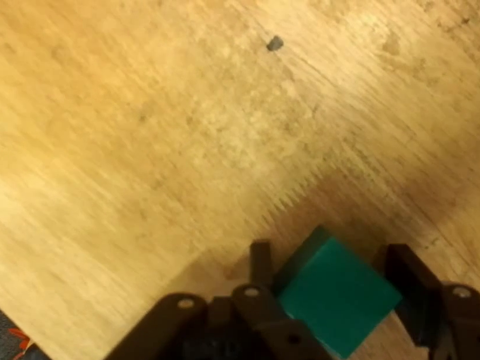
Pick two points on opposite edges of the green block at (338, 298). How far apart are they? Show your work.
Physical size ≈ 3.9 cm
Edge pixels: (291, 257), (373, 328)
Size in pixels = √((373 - 291)² + (328 - 257)²) = 108 px
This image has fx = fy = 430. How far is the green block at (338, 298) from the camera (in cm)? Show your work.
Depth = focal length × physical size / size in pixels = 430 × 3.9 / 108 = 15.5 cm
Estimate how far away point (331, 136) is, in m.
0.165
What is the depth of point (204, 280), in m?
0.170
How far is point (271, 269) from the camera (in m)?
0.142
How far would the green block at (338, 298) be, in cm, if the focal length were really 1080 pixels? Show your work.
Depth = focal length × physical size / size in pixels = 1080 × 3.9 / 108 = 39.0 cm
